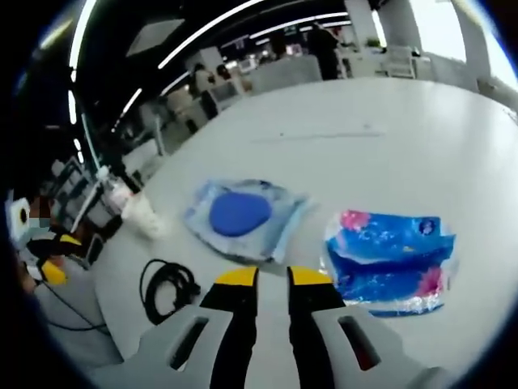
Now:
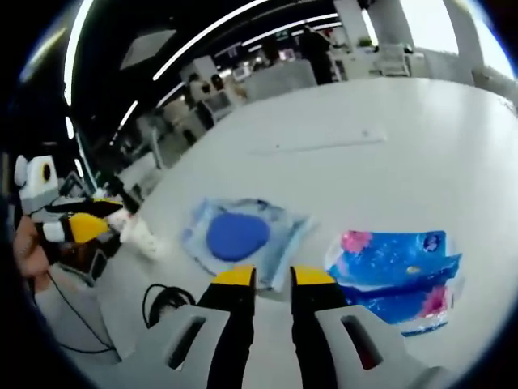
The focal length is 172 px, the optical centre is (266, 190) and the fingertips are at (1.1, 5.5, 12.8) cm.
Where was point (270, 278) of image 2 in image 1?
[271, 251]
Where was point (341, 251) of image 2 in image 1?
[341, 228]
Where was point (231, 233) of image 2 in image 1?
[234, 211]
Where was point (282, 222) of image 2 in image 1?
[283, 201]
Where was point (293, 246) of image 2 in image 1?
[294, 223]
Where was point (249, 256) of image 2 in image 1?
[251, 232]
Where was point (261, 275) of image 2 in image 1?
[262, 250]
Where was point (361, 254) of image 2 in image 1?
[360, 231]
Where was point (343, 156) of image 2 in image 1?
[345, 145]
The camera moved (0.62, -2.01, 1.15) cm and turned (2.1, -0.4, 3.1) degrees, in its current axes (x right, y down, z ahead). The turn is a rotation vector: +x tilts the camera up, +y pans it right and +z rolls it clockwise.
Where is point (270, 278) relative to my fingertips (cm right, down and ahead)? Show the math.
Match in image 1: (271, 251)
Lens distortion: too large to triangulate
Depth by eye ≈ 14.9 cm
Right of the camera ≈ 0.4 cm
Down from the camera ≈ 8.4 cm
Offset = (right, down, depth) - fingertips = (0.4, 8.4, 14.9) - (1.1, 5.5, 12.8) = (-0.7, 2.9, 2.1) cm
Would closing now pinch that exact spot? no
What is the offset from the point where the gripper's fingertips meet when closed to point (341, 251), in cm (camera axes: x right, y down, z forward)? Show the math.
Match in image 1: (341, 228)
Lens distortion: too large to triangulate
Depth by eye ≈ 14.8 cm
Right of the camera ≈ 7.3 cm
Down from the camera ≈ 6.0 cm
Offset = (right, down, depth) - fingertips = (7.3, 6.0, 14.8) - (1.1, 5.5, 12.8) = (6.2, 0.5, 2.0) cm
Would closing now pinch that exact spot? no
